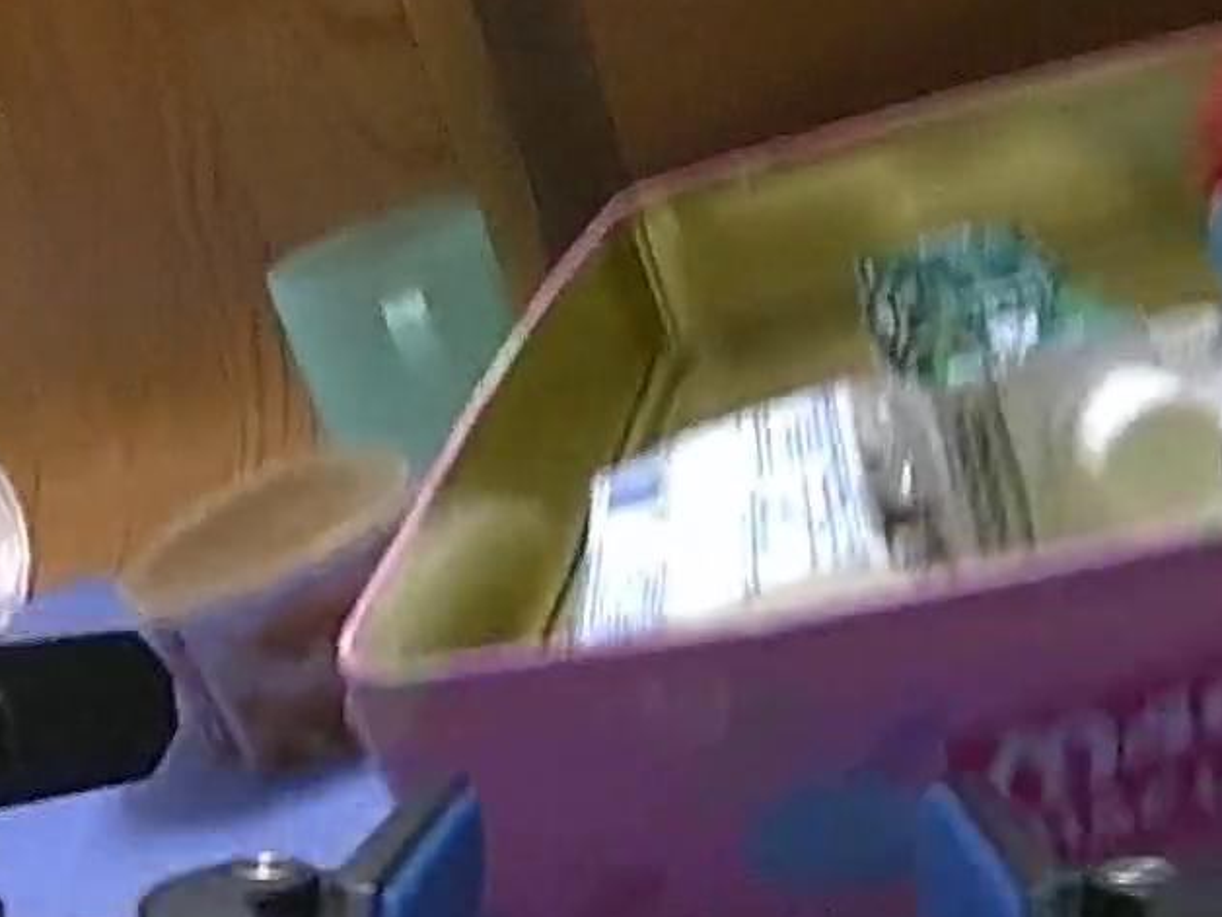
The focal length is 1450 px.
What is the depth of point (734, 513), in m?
0.323
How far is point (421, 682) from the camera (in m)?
0.211
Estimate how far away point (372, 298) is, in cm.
43.0
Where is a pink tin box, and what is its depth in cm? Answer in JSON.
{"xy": [1219, 696], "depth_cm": 19.3}
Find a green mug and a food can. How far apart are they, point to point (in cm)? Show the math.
Green mug: at (392, 345), depth: about 42.5 cm
Food can: at (265, 579), depth: about 31.8 cm
Offset across the image: about 6.4 cm
Depth offset = 42.5 - 31.8 = 10.7 cm
Straight-line distance = sqrt(offset across the image^2 + depth offset^2) = sqrt(6.4^2 + 10.7^2) = 12.5 cm
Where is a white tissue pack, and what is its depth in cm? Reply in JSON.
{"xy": [732, 511], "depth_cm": 32.3}
